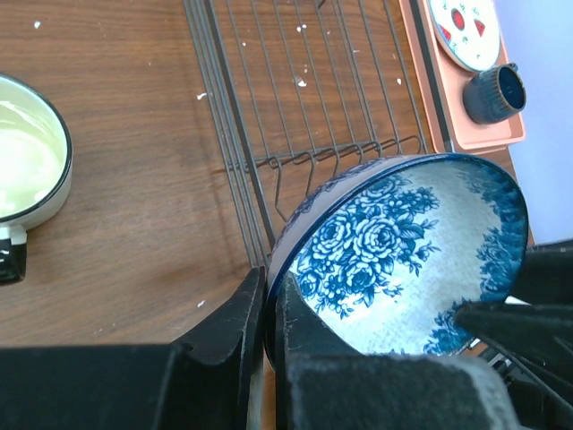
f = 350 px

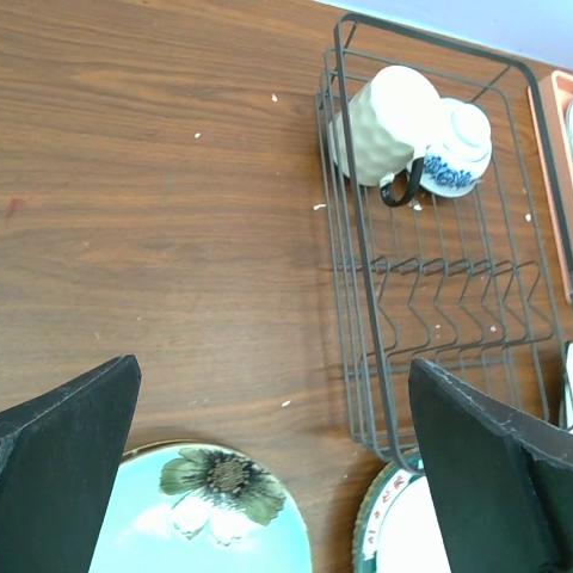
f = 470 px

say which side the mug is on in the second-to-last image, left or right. right
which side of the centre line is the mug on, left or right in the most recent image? right
